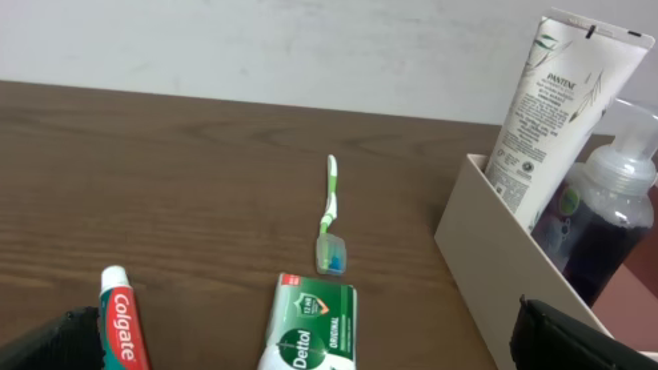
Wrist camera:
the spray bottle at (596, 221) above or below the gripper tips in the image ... Above.
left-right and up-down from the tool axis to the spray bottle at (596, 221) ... 206 mm right and 89 mm down.
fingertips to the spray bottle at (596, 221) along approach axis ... 183 mm.
